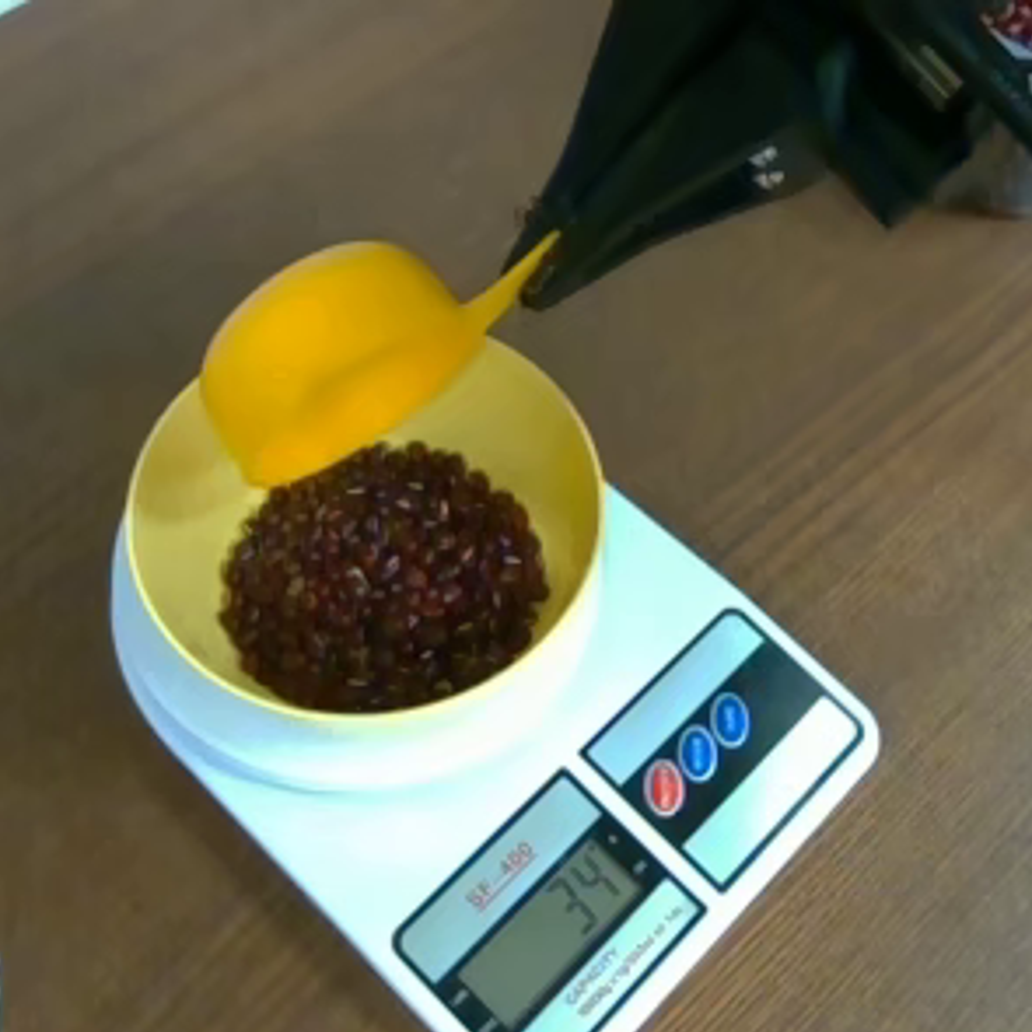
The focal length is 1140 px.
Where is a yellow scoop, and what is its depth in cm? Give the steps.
Position in the image: (351, 337)
Edges: (336, 244), (422, 400)
Apparent size = √((422 − 336)² + (400 − 244)²) = 178 px
Physical size ≈ 4.0 cm
Distance from the camera = focal length × physical size / apparent size = 1140 × 4.0 / 178 = 25.6 cm
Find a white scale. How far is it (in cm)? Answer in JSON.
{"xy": [536, 879], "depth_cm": 30.9}
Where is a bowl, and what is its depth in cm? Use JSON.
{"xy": [498, 418], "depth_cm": 31.9}
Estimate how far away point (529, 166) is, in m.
0.458
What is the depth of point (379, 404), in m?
0.260
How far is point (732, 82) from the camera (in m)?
0.227
